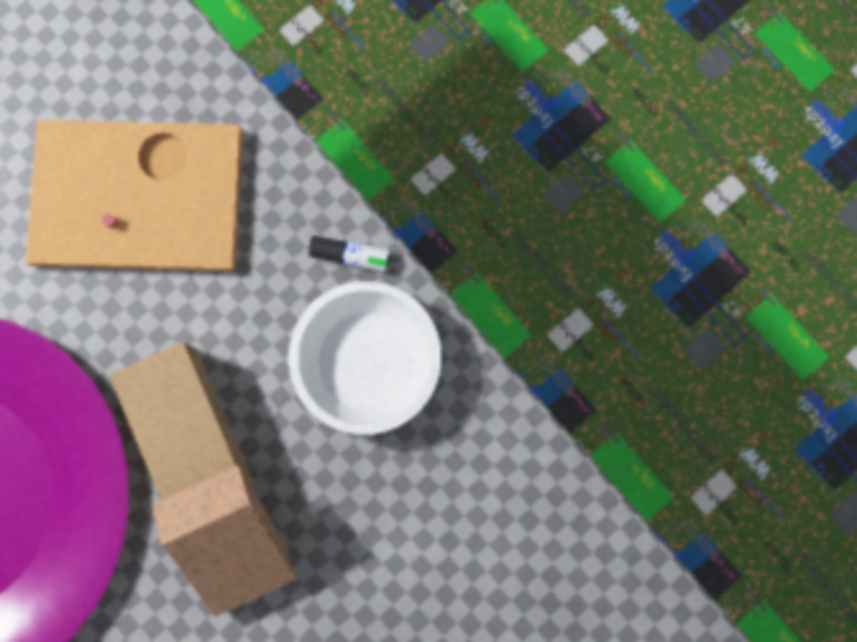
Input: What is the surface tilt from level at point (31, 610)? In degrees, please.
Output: 15
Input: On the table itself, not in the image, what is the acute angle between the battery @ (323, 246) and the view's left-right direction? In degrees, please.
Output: 11
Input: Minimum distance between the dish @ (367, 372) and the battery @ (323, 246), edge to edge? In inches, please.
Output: 0.6
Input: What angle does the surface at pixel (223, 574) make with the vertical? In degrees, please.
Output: 39
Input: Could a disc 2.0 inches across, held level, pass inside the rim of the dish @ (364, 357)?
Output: Yes
